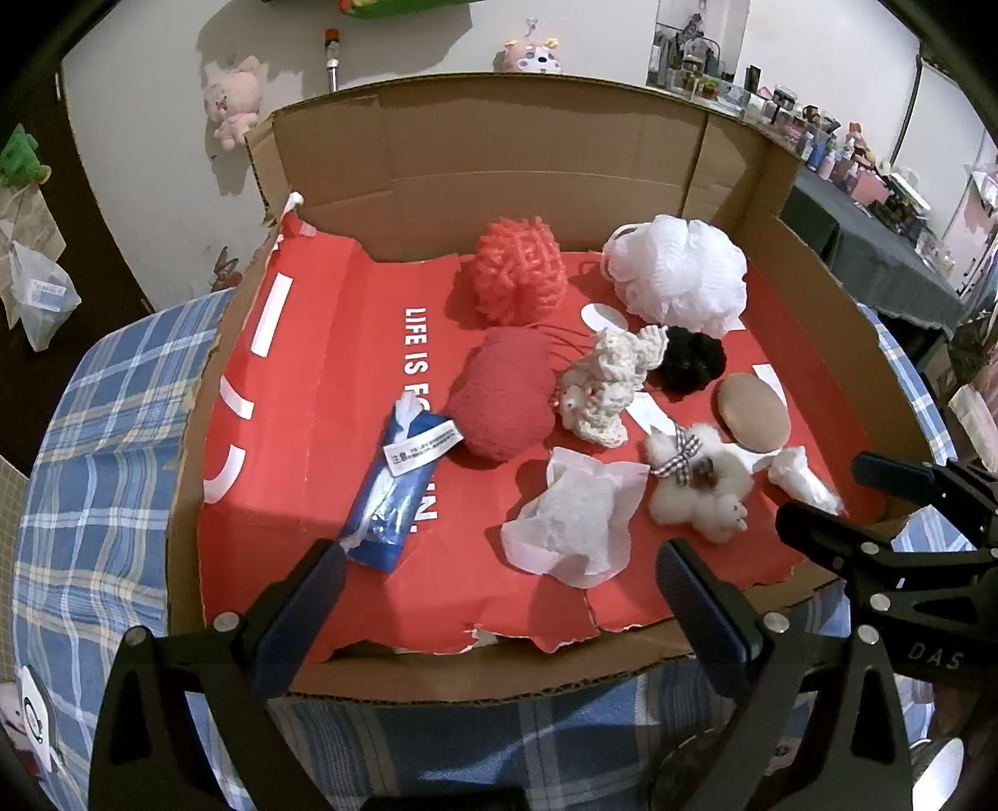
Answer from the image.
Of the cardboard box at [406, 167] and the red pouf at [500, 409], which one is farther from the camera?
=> The farther one is the cardboard box.
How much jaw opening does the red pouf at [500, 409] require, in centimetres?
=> The red pouf at [500, 409]: about 4.4 cm.
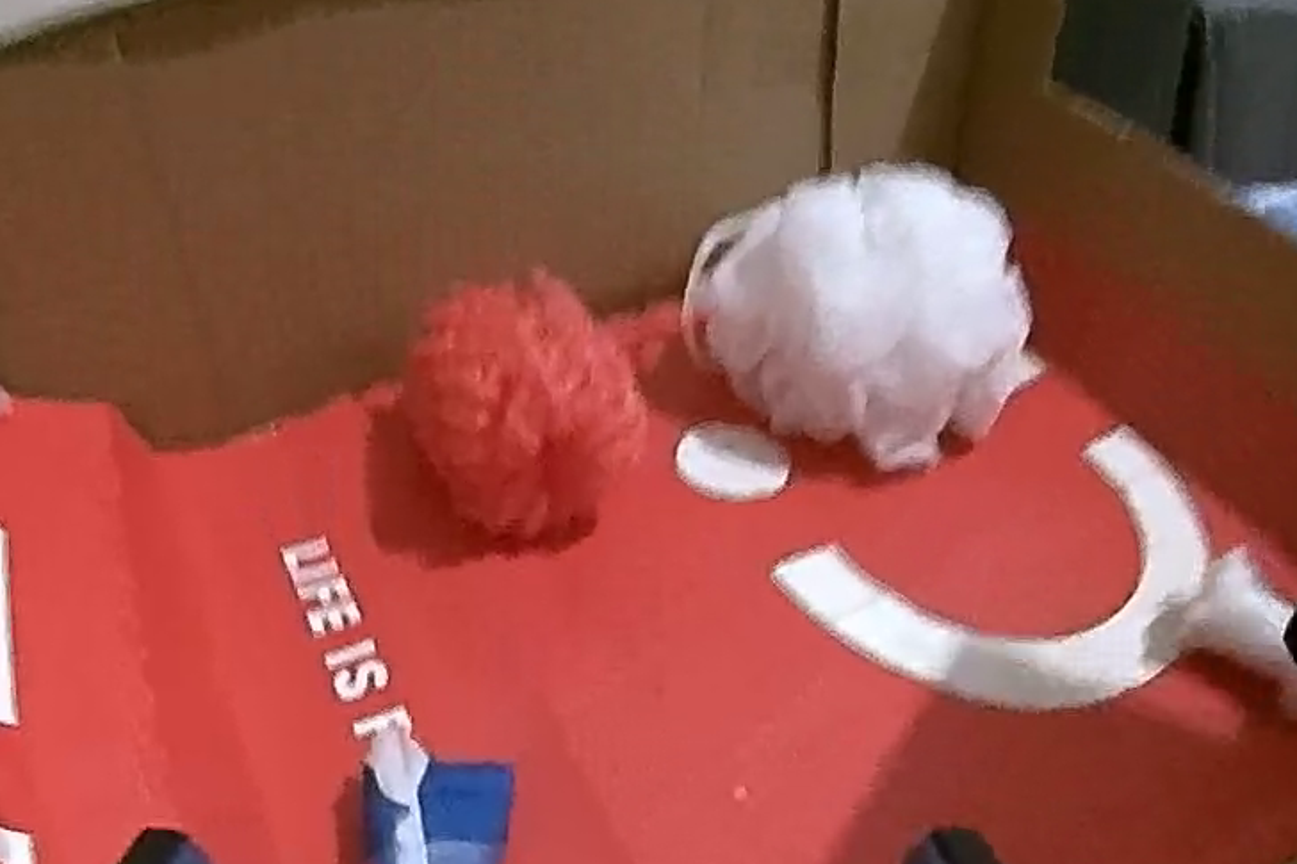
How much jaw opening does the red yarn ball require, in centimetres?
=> The red yarn ball: about 5.6 cm.
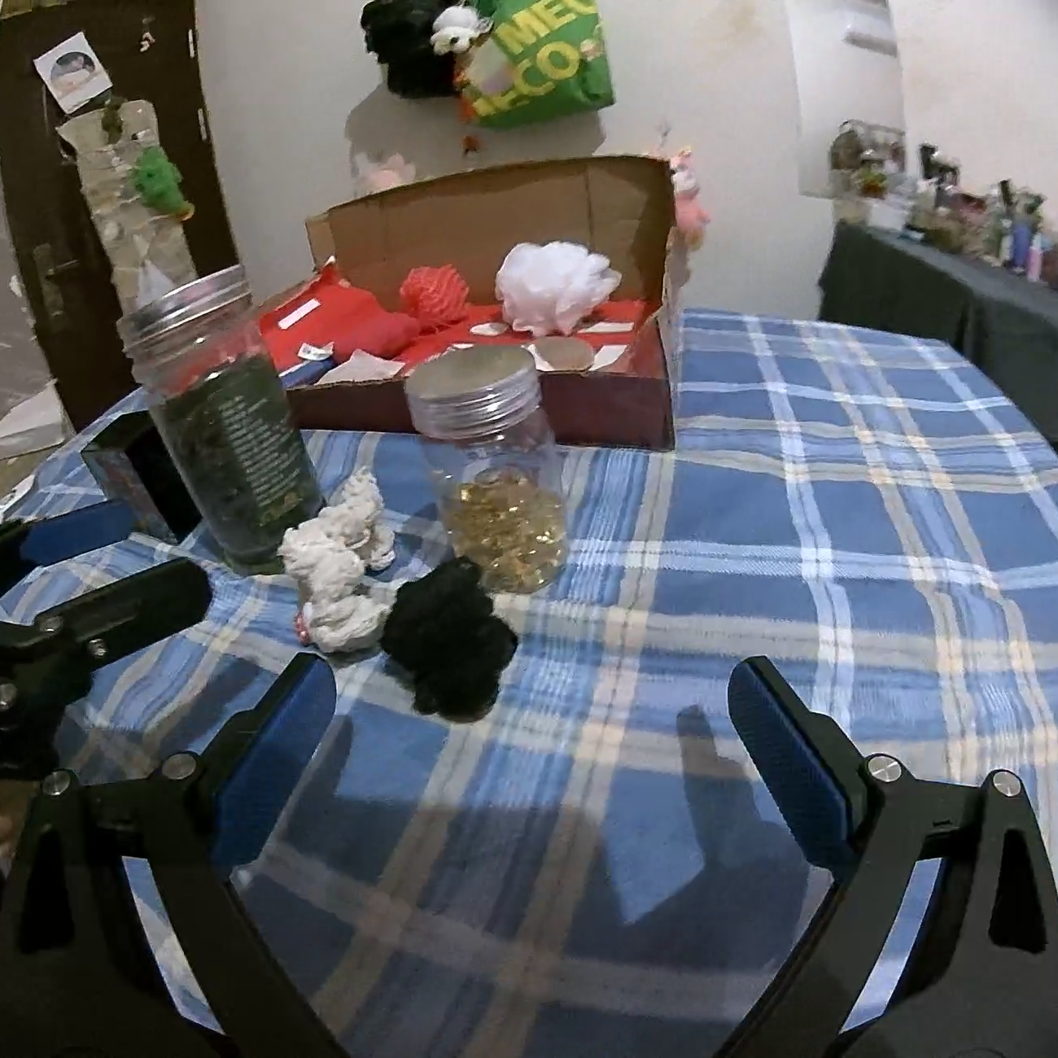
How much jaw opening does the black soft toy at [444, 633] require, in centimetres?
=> The black soft toy at [444, 633]: about 3.1 cm.
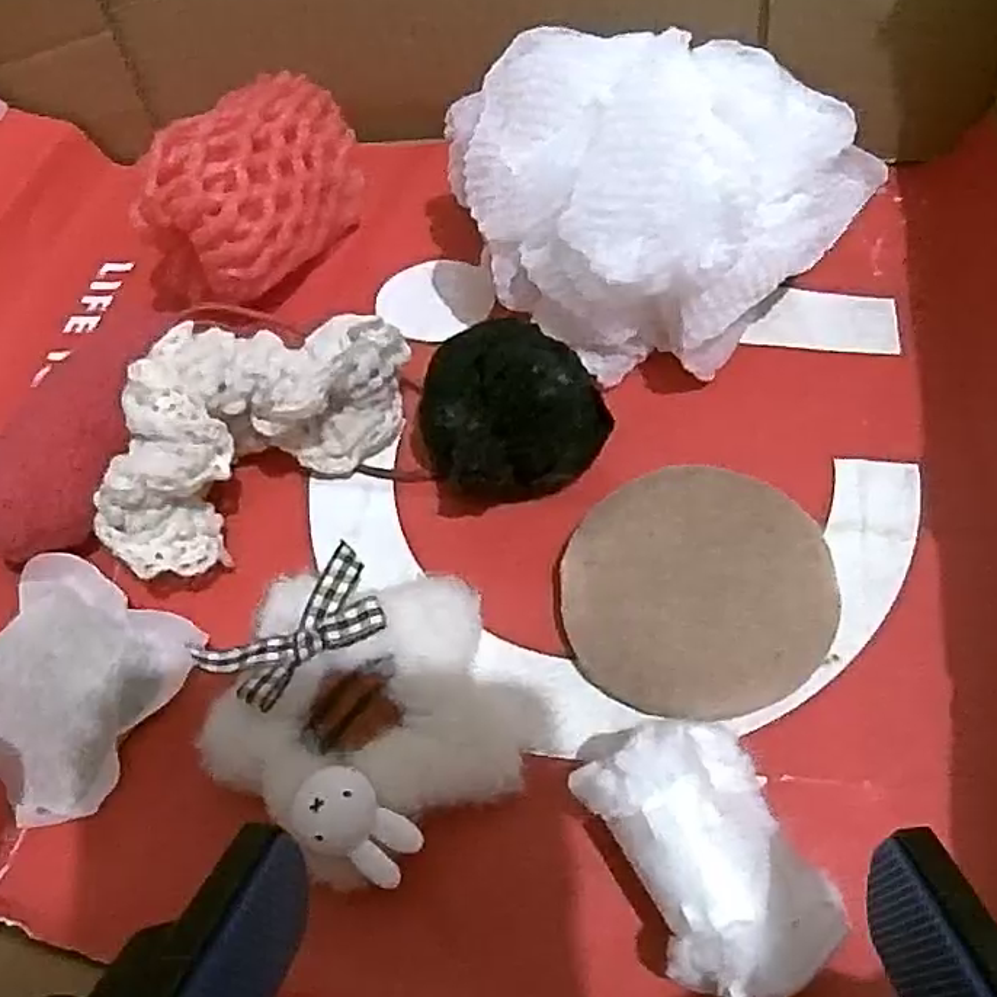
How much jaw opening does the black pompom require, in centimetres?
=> The black pompom: about 3.7 cm.
